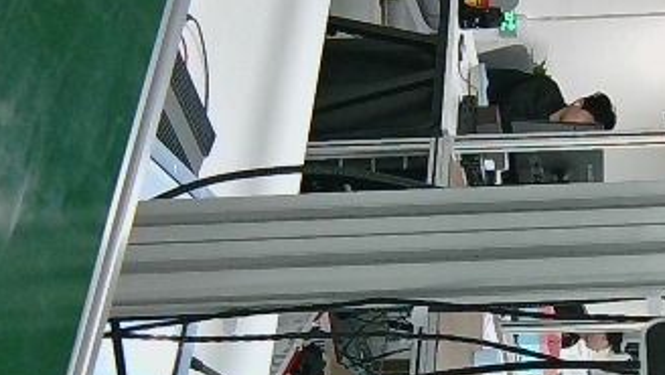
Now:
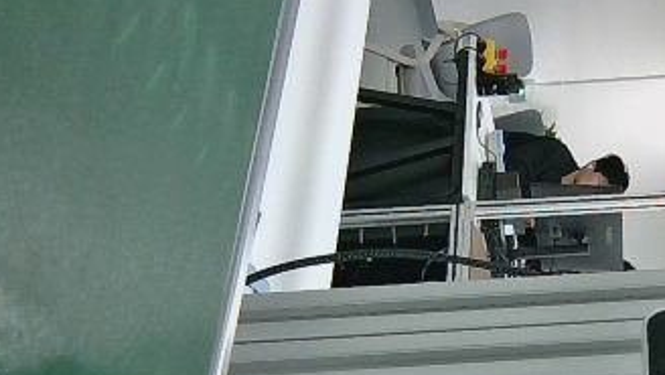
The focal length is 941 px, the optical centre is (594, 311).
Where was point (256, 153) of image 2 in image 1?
[157, 65]
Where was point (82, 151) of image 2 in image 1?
out of view
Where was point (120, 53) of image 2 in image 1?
out of view
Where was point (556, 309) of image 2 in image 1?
[449, 219]
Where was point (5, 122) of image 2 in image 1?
out of view
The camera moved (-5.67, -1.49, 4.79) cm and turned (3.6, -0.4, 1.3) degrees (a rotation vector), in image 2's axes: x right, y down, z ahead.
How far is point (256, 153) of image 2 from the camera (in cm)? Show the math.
In image 1: (157, 65)
Lens distortion: small
Corrected for the turn = (157, 65) rotated by (-3.6, 0.4, -1.3) degrees = (166, 138)
Parallax in x = 166 − 256 = -90 px
Pixels from centre = 166 − 594 = -428 px
Depth = (focal length × move right − pixels from centre × move ahead) ÷ parallax = (941 × (-5.67) − (-428) × 4.79) ÷ (-90) = (-5335.47 − (-2050.12)) ÷ (-90) = -3285.35 ÷ (-90) = 36.5 cm
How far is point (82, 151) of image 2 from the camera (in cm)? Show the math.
In image 1: out of view, so can't triangulate
Depth ≈ 23.1 cm
